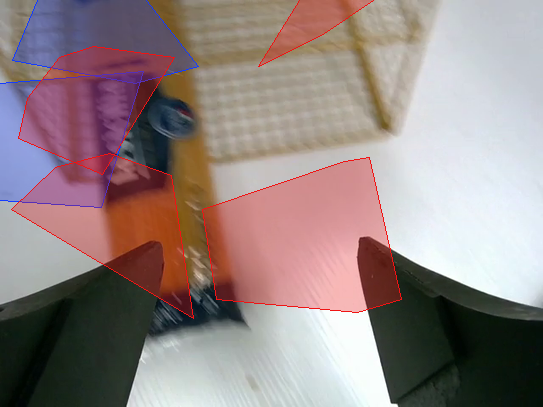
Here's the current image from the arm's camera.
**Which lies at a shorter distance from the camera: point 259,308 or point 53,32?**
Point 259,308 is closest.

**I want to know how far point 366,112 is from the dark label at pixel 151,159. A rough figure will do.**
~18 cm

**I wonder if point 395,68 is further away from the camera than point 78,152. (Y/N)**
Y.

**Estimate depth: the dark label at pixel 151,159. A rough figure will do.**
Somewhere near 22 cm.

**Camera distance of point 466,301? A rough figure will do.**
About 8 cm.

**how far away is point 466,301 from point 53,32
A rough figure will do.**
It comes to 35 cm.

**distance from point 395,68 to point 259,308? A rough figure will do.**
Straight line: 24 cm.

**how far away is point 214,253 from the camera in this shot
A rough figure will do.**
22 cm, roughly.

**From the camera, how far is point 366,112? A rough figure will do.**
Estimated at 29 cm.

